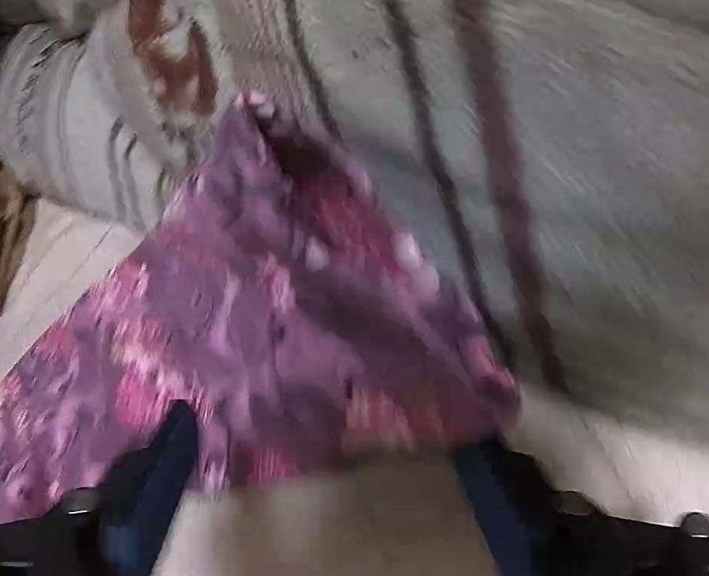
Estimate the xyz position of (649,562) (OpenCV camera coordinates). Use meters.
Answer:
(0.051, 0.046, 0.057)

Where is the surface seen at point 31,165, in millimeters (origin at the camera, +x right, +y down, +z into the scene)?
(-253, -97, 297)

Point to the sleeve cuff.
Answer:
(272, 307)

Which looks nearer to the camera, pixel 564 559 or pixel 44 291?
pixel 564 559

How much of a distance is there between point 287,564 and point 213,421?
0.158 ft

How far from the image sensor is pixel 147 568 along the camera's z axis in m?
0.068

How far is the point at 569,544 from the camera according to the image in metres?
0.063

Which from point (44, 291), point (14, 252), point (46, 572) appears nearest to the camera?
point (46, 572)

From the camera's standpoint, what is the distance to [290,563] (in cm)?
11.9

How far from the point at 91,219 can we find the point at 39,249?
0.095m

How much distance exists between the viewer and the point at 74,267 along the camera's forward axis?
0.251 meters

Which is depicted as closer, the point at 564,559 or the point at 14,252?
the point at 564,559

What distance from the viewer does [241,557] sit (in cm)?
12.5

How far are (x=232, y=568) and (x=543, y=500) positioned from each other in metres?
0.101

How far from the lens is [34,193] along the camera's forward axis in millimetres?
346

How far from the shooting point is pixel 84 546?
5.9 centimetres

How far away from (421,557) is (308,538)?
3.3 cm

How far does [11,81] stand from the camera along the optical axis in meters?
0.318
